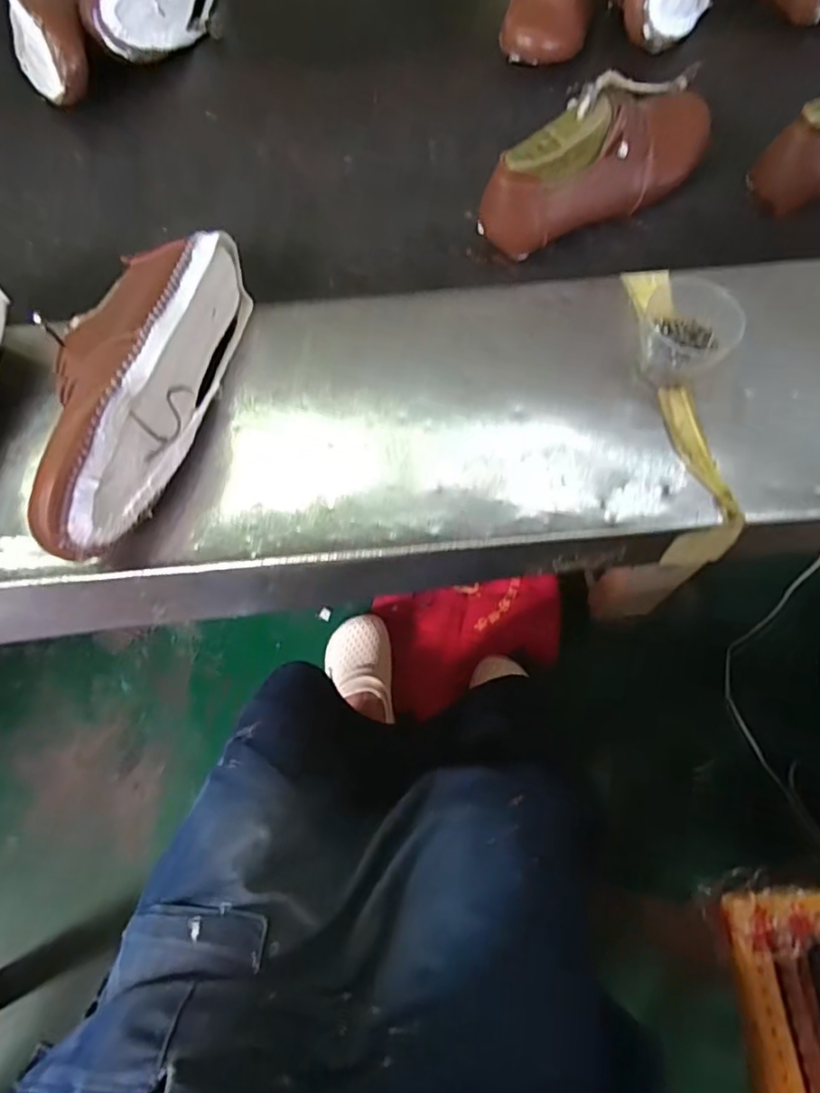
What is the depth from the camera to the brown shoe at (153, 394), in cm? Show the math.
Edges: (217, 231), (60, 558)
Real size across the view ~ 24.7 cm
Size in pixels = sqrt((217 - 60)**2 + (558 - 231)**2) = 363 px
Focal length ~ 600 px
Depth = focal length * real size / size in pixels = 600 * 24.7 / 363 = 40.8 cm
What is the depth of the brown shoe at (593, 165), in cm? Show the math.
Edges: (481, 235), (688, 80)
Real size across the view ~ 22.8 cm
Size in pixels = sqrt((688 - 481)**2 + (235 - 80)**2) = 259 px
Depth = focal length * real size / size in pixels = 600 * 22.8 / 259 = 52.8 cm
